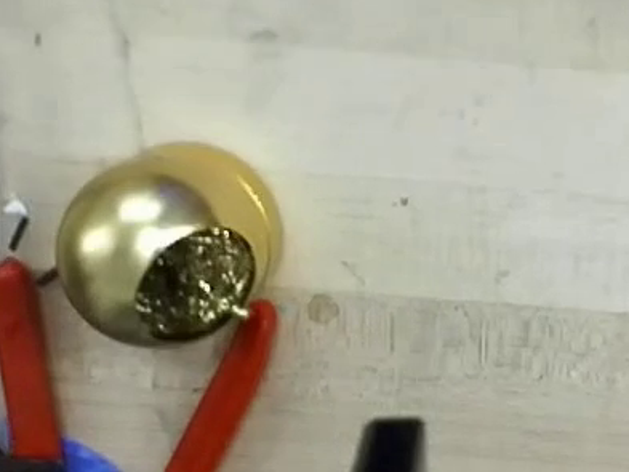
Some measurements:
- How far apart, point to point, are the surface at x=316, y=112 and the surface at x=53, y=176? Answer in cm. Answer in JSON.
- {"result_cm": 10.4}
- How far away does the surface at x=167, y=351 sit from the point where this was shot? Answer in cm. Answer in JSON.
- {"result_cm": 47.9}
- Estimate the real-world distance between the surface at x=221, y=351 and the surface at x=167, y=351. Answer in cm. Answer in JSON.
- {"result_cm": 2.2}
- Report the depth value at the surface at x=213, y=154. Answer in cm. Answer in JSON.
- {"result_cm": 45.0}
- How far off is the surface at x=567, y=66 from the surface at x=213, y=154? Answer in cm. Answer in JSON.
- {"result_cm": 13.4}
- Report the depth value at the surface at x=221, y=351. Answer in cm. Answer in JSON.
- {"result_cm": 47.5}
